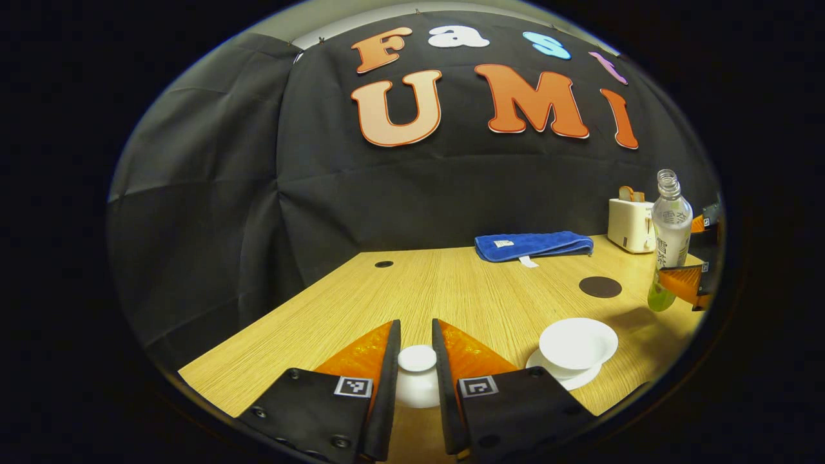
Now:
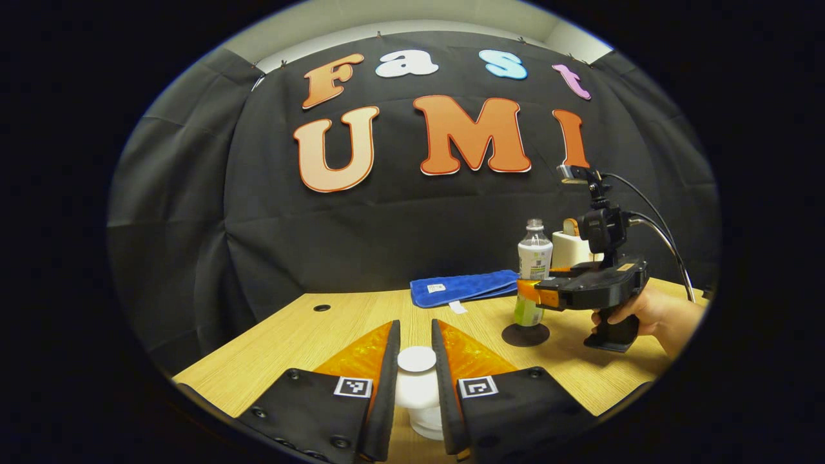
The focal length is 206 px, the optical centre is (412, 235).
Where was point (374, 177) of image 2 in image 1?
[442, 132]
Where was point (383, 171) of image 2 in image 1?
[450, 127]
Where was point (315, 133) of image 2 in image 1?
[375, 93]
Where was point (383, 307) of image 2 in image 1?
[450, 261]
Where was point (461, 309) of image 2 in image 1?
[531, 263]
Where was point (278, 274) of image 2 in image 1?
[333, 232]
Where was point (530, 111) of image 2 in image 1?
[581, 87]
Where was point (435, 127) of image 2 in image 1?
[499, 90]
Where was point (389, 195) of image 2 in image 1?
[458, 150]
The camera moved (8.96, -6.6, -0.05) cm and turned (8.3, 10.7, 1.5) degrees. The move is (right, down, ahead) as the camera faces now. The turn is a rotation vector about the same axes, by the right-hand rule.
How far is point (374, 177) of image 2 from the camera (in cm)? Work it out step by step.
Same point in image 1: (442, 132)
Lens distortion: too large to triangulate
Estimated depth ≈ 59.3 cm
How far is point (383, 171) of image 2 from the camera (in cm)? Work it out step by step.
Same point in image 1: (450, 127)
Lens distortion: too large to triangulate
Estimated depth ≈ 58.9 cm
